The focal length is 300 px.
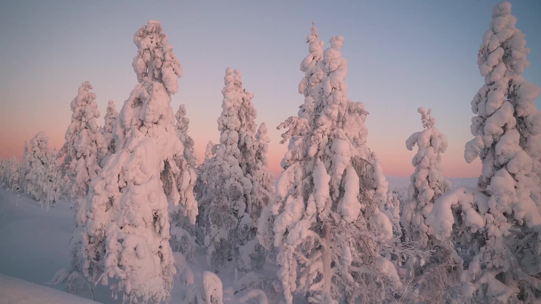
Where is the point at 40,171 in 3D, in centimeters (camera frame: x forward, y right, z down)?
(4569, -3542, 303)

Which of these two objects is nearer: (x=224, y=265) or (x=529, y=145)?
(x=529, y=145)

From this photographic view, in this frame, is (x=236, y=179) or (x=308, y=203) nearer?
(x=308, y=203)

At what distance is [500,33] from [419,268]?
11831mm

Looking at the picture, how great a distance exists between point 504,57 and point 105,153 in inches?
814

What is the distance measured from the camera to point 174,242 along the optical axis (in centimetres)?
2073

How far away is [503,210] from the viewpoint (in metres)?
10.2

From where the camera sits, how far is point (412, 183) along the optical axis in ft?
54.1

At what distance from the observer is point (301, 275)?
11141mm

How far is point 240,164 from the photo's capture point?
20.3 metres

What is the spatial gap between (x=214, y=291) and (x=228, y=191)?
9.53m

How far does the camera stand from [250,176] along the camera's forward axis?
2039 cm

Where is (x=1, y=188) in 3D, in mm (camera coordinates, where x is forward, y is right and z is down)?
(52469, -47709, 6548)

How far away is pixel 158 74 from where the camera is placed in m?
12.3

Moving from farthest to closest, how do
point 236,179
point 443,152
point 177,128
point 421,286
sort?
point 177,128 → point 236,179 → point 443,152 → point 421,286

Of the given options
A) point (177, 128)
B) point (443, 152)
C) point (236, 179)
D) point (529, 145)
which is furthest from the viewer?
point (177, 128)

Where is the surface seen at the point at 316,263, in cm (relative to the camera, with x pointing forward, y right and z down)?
(1109, 173, 417)

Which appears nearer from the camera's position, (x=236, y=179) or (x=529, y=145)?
(x=529, y=145)

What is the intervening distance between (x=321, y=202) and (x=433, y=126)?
30.7 feet

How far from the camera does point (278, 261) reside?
1062 cm

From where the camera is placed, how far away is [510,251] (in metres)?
10.3

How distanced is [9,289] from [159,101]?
284 inches

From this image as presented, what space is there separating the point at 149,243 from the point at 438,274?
36.7 ft
